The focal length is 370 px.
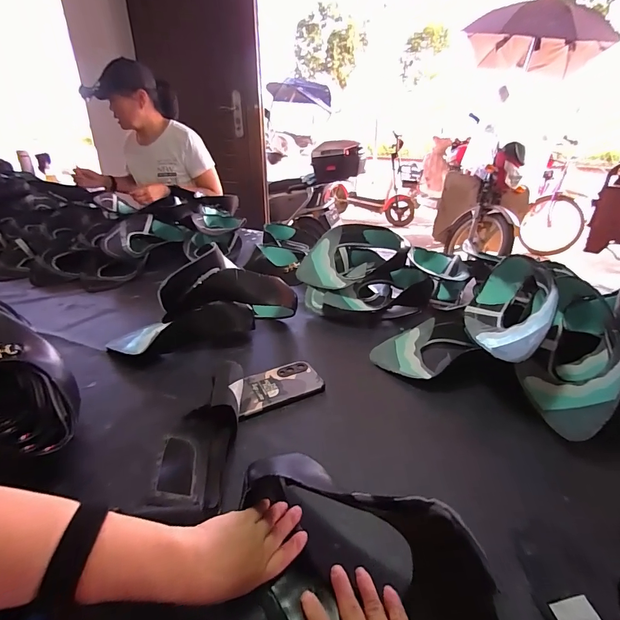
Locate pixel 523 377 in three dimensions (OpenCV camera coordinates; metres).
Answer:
(0.339, 0.107, 0.579)

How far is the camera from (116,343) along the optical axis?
687 mm

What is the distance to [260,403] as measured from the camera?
0.548 metres

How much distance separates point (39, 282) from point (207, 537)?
93.9 centimetres

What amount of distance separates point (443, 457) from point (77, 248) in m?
1.058

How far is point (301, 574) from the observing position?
0.356 m

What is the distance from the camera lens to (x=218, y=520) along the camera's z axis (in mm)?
336

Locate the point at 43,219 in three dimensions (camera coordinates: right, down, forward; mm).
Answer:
(-816, -278, 1158)

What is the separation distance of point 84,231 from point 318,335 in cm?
83.3

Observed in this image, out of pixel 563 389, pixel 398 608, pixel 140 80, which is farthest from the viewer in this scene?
pixel 140 80

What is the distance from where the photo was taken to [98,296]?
35.19 inches

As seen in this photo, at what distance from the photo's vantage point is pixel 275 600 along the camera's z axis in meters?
0.335

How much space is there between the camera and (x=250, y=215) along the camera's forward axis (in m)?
2.584

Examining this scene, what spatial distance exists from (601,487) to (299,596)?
0.380 meters

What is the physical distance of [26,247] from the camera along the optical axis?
1.097 m

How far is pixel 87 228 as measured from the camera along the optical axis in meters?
1.126

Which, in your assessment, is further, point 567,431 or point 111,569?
point 567,431

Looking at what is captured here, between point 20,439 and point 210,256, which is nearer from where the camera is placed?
point 20,439

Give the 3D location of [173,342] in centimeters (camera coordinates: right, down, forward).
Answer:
(-24.1, 5.6, 66.8)

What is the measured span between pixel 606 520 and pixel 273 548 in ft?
1.187

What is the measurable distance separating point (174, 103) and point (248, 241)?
748mm

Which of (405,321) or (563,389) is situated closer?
(563,389)

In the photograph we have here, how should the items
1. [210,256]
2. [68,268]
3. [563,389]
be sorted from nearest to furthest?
[563,389]
[210,256]
[68,268]
